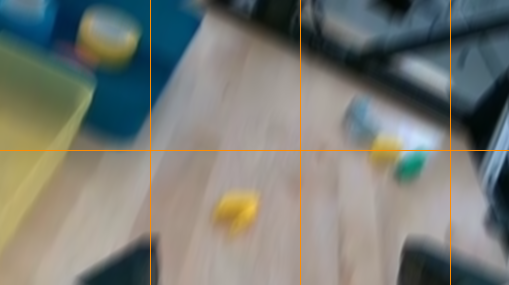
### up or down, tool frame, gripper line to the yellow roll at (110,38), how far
1.4 centimetres up.

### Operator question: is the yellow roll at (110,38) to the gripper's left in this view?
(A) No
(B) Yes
B

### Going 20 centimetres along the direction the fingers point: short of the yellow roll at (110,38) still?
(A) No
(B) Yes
B

